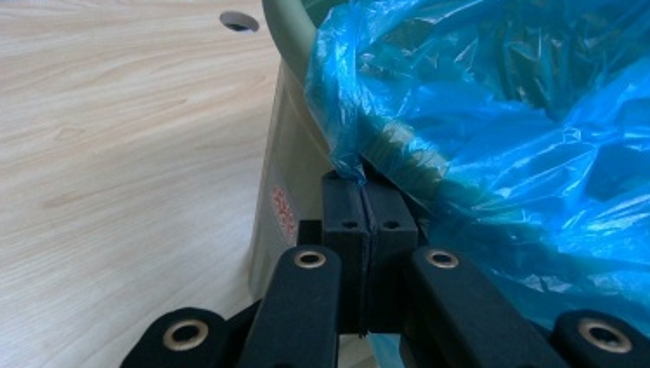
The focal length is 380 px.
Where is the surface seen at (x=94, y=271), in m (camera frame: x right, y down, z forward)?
(-0.145, 0.055, 0.232)

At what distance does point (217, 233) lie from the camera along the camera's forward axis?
0.277 m

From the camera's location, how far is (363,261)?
8.0 centimetres

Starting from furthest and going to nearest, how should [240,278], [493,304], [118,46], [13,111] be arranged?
[118,46]
[13,111]
[240,278]
[493,304]

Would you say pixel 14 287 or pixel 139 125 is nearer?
pixel 14 287

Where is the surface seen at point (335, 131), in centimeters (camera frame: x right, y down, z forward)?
(0.3, -1.3, 9.6)

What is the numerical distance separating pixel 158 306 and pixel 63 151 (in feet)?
0.472

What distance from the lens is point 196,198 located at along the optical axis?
289 mm

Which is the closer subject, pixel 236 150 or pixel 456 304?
pixel 456 304

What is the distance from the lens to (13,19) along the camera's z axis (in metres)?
0.347

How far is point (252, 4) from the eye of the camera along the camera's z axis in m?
0.512

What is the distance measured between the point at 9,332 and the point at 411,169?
23.5 cm

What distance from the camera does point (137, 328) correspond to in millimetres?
220

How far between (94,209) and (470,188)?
10.12 inches

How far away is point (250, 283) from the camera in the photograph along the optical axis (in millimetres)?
253

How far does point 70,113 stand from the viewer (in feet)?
0.987

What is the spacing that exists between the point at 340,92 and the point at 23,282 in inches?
9.14

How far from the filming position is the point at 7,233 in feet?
0.752

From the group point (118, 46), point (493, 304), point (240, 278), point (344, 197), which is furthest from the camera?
point (118, 46)

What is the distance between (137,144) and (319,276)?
0.284 meters

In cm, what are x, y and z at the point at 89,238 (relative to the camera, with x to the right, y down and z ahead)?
(-15.5, 3.6, 24.3)

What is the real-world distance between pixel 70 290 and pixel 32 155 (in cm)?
11.3

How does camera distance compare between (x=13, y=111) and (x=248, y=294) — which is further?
(x=13, y=111)
